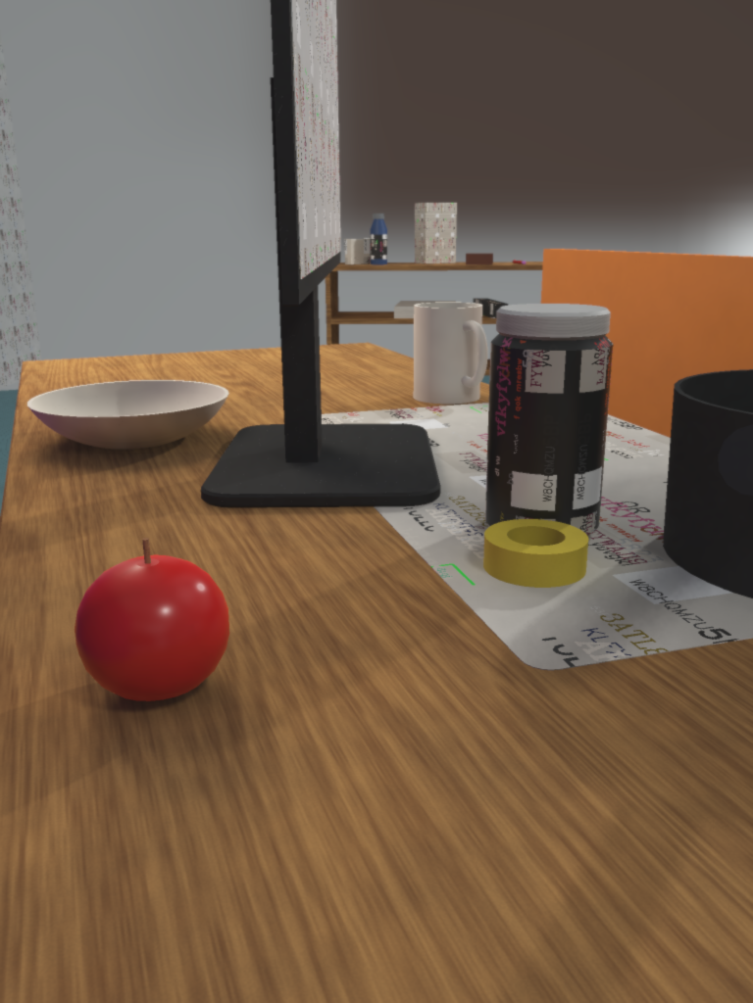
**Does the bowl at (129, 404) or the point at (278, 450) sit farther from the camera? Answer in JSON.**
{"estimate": "bowl at (129, 404)"}

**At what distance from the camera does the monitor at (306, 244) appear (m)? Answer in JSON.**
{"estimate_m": 0.441}

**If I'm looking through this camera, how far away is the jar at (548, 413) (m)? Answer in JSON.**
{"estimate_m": 0.486}

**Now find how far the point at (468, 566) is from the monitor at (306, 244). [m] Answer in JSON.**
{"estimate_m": 0.195}

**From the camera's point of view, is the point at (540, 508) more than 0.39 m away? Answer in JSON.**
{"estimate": true}

